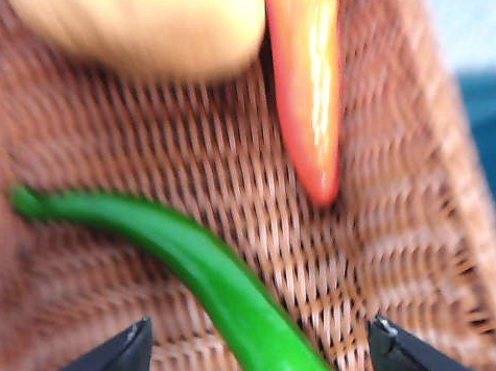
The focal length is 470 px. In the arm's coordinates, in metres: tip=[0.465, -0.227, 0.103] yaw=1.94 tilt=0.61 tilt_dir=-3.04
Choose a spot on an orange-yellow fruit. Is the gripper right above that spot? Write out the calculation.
Orange-yellow fruit: at (140, 28)
Going straight down, the gripper lands at: (241, 350)
Offset right in the picture: about -0.039 m
Offset up in the picture: about 0.110 m
Picture right, in the arm's axes = (cos(yaw), sin(yaw)) = (cos(1.94), sin(1.94)) = (-0.361, 0.933)
Picture up, in the arm's axes = (-sin(yaw), cos(yaw)) = (-0.933, -0.361)
Move = offset right * picture right + offset up * picture up = -0.039 * (-0.361, 0.933) + 0.110 * (-0.933, -0.361) = (-0.089, -0.076) m
Goal = tip + move = (0.465, -0.227) + (-0.089, -0.076) = (0.376, -0.303) m
Length of the move = sqrt((-0.089)^2 + (-0.076)^2) = 0.117 m
Lined up (within 0.02 m)? 0.117 >= 0.02, so no
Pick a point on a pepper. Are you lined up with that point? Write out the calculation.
Pepper: at (235, 298)
Going straight down, the gripper lands at: (241, 350)
Offset right in the picture: about -0.003 m
Offset up in the picture: about 0.018 m
Picture right, in the arm's axes = (cos(yaw), sin(yaw)) = (cos(1.94), sin(1.94)) = (-0.361, 0.933)
Picture up, in the arm's axes = (-sin(yaw), cos(yaw)) = (-0.933, -0.361)
Move = offset right * picture right + offset up * picture up = -0.003 * (-0.361, 0.933) + 0.018 * (-0.933, -0.361) = (-0.016, -0.009) m
Goal = tip + move = (0.465, -0.227) + (-0.016, -0.009) = (0.449, -0.236) m
Length of the move = sqrt((-0.016)^2 + (-0.009)^2) = 0.018 m
Lined up (within 0.02 m)? 0.018 < 0.02, so yes
